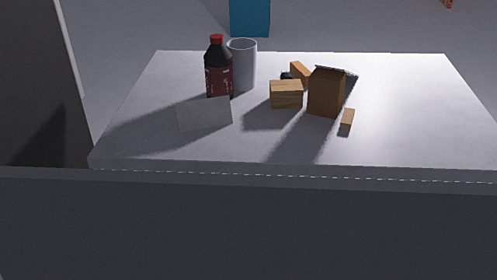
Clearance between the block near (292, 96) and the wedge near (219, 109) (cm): 9.8 cm
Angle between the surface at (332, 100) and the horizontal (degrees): 90 degrees
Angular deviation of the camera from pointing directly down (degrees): 55 degrees
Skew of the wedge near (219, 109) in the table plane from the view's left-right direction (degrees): 16 degrees
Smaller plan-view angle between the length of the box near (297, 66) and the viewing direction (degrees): 18 degrees
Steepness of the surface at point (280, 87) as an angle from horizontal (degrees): 2 degrees
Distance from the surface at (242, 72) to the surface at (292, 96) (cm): 14.0 cm
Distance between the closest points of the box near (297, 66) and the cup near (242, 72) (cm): 10.9 cm
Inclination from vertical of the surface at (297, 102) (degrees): 0 degrees
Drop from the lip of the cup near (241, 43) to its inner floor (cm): 10.3 cm
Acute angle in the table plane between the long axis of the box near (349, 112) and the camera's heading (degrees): 20 degrees
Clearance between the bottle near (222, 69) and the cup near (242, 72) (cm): 0.8 cm
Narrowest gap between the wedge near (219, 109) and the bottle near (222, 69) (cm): 6.7 cm
